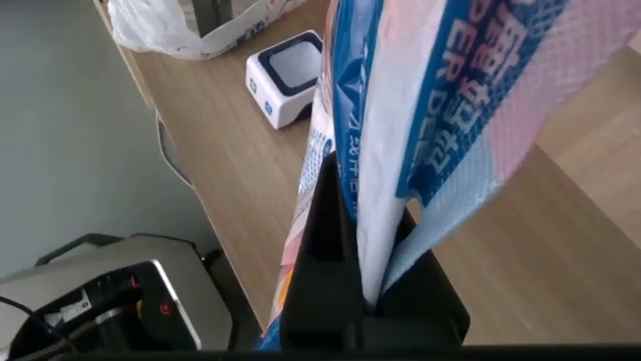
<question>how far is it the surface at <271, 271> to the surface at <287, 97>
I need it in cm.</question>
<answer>19cm</answer>
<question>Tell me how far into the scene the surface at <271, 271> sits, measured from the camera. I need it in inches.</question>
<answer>12in</answer>
